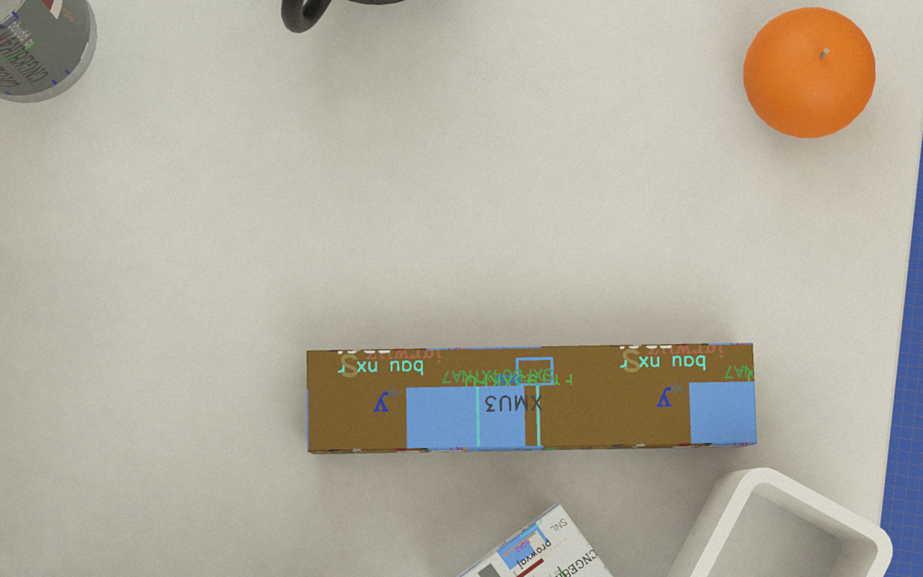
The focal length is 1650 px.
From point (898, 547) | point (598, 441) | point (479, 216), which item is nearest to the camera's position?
point (598, 441)

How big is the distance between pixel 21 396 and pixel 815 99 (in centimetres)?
39.8

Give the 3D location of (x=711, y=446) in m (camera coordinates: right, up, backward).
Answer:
(0.116, -0.073, -0.765)

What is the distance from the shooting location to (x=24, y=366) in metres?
0.790

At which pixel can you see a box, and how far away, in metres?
(531, 398), 0.750 metres

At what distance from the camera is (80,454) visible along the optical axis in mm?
784

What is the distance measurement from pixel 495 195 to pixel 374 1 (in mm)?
112

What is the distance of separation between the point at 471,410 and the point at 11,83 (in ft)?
0.863

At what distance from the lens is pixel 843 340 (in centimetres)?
79.0

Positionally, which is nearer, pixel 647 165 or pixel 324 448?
pixel 324 448

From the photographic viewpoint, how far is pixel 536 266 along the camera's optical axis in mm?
796

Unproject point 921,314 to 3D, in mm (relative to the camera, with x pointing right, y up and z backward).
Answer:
(483, -28, -1735)

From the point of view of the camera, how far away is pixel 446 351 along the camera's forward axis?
0.753 metres

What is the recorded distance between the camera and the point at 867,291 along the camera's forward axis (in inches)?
31.24

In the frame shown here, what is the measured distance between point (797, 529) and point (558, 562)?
126 millimetres

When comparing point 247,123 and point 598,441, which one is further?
point 247,123

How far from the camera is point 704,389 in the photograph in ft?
2.463

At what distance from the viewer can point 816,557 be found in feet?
2.539
